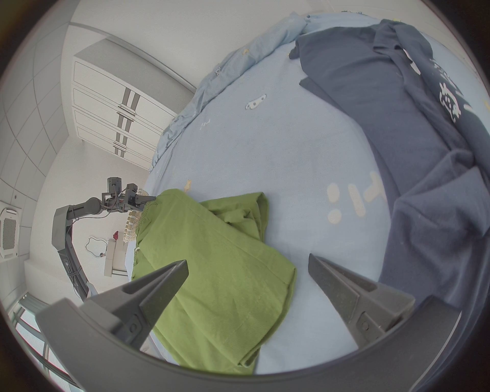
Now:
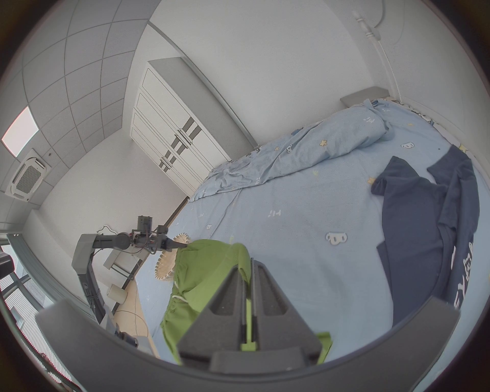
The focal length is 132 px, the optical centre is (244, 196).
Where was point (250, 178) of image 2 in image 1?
[189, 115]
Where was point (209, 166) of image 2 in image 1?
[159, 130]
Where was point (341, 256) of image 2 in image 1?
[261, 111]
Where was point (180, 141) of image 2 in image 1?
[124, 117]
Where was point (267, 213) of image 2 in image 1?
[199, 128]
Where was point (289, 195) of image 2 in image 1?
[218, 104]
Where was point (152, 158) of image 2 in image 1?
[107, 149]
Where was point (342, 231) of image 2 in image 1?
[261, 95]
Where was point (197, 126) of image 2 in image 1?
[135, 94]
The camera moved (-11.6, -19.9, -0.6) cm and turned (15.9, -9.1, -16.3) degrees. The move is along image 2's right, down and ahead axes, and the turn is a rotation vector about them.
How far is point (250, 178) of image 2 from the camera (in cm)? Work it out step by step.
Match in image 1: (189, 115)
Lens distortion: too large to triangulate
Depth by eye: about 75.3 cm
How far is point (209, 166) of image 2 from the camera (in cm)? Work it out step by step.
Match in image 1: (159, 130)
Lens distortion: too large to triangulate
Depth by eye: about 166.0 cm
